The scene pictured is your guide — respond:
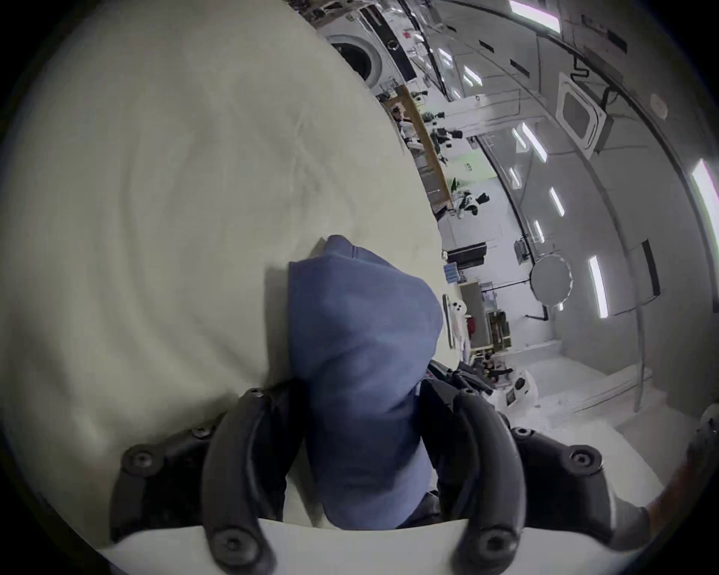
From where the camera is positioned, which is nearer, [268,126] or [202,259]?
[202,259]

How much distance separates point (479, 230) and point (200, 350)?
533.9 centimetres

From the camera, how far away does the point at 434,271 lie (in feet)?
1.83

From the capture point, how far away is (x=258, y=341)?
86 mm

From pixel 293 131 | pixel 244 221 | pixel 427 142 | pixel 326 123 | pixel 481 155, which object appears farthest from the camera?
pixel 481 155

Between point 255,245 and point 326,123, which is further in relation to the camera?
point 326,123

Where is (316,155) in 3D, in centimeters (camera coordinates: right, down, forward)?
(-3.6, -11.2, 15.5)

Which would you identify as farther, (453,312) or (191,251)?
(453,312)

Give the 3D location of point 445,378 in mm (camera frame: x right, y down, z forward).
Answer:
(96, 101, 211)

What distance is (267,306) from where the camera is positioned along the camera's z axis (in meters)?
0.09

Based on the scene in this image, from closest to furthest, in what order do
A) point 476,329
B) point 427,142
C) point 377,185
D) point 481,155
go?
point 377,185, point 427,142, point 476,329, point 481,155

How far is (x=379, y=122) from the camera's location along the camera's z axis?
480mm

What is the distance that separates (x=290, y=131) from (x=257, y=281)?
12.3 cm

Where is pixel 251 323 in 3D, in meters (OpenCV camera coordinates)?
(-0.047, 0.015, 0.084)

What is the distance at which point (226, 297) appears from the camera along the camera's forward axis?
0.08m

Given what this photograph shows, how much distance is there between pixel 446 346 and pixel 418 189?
559mm

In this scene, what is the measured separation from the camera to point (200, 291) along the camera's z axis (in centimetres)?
6.6

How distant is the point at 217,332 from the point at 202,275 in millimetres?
23

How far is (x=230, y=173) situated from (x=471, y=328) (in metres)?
3.75

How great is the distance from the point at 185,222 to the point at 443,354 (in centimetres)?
50.5

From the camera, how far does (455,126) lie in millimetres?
4787

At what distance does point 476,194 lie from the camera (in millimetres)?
3969

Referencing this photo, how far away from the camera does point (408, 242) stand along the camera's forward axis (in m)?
0.37
